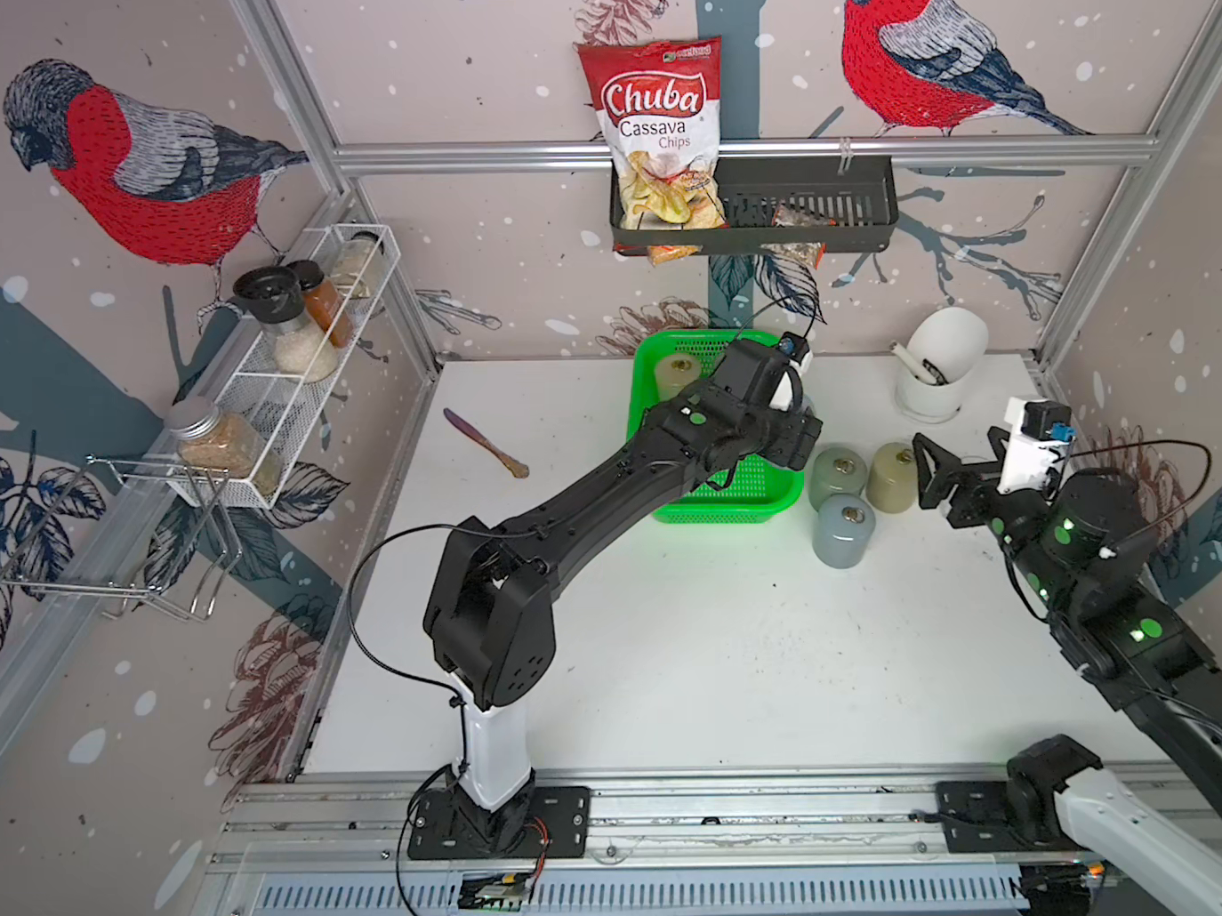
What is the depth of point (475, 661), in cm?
48.7
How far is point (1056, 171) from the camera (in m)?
1.015
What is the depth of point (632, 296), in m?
1.189
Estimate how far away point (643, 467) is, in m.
0.561
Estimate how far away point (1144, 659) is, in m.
0.491
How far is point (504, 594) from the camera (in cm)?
46.1
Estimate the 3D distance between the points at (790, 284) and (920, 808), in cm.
82.1
